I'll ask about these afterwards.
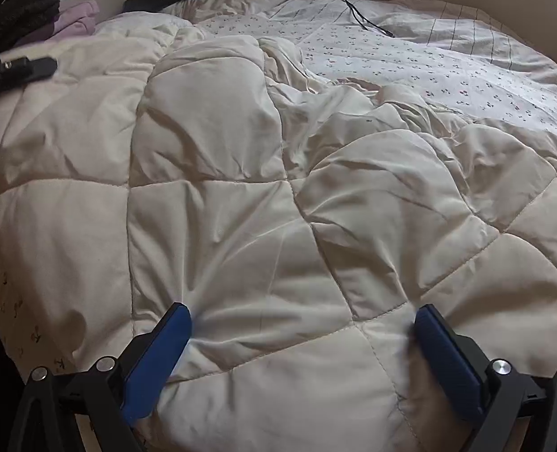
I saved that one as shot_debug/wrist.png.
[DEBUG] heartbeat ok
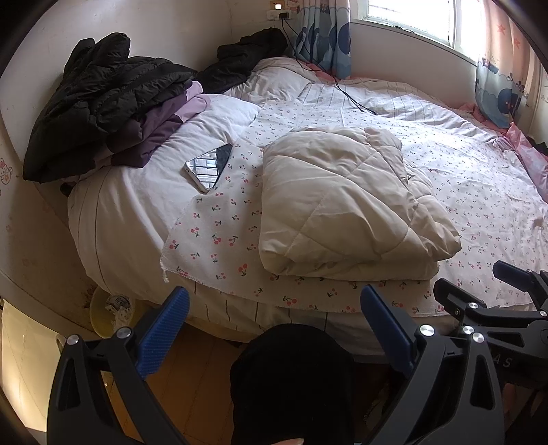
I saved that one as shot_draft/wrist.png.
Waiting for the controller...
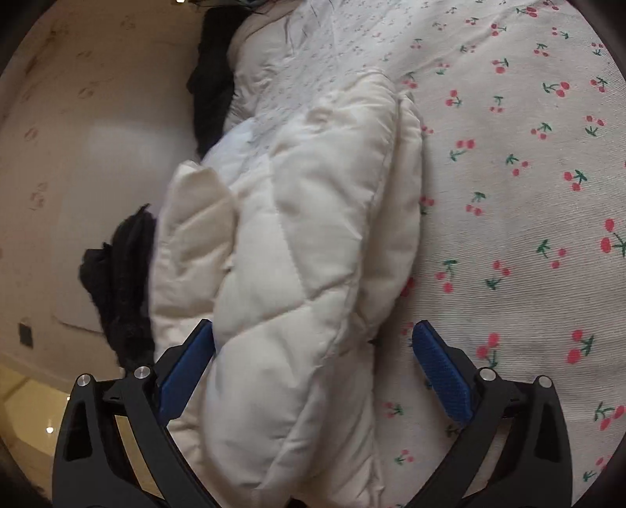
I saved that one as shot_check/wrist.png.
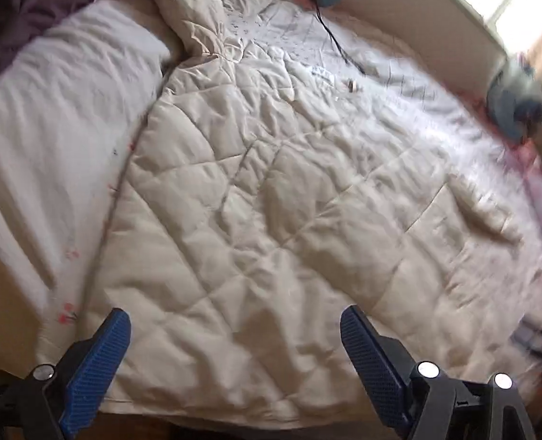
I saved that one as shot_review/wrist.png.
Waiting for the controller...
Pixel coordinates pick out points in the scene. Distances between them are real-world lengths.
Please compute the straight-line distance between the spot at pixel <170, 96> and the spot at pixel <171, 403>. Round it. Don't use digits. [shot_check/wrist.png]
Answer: one hundred nineteen centimetres
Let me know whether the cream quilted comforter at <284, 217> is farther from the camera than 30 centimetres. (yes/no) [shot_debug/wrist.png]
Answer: no
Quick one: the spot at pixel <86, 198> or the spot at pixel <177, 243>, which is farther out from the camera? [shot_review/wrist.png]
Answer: the spot at pixel <177, 243>
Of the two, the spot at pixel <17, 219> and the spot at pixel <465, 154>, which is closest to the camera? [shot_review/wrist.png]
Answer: the spot at pixel <17, 219>
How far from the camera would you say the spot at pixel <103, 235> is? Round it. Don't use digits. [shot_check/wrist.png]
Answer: sixty-four centimetres
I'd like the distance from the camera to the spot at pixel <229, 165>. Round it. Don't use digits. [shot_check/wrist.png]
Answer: fifty-two centimetres
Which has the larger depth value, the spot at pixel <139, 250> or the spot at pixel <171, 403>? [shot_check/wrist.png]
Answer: the spot at pixel <139, 250>
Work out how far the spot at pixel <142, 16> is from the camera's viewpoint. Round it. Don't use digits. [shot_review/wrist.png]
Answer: twenty-seven centimetres
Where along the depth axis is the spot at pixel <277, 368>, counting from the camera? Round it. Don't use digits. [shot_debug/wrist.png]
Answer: ten centimetres
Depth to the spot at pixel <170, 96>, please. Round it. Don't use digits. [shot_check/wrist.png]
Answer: seventy-six centimetres
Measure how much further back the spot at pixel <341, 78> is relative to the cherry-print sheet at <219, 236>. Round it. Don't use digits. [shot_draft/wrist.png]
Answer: fifty-nine centimetres
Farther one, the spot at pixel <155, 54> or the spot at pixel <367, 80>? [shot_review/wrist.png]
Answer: the spot at pixel <367, 80>
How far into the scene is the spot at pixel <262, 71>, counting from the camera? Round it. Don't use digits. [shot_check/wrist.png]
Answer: fifty-six centimetres
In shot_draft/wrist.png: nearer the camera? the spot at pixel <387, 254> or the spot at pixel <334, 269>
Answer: the spot at pixel <387, 254>
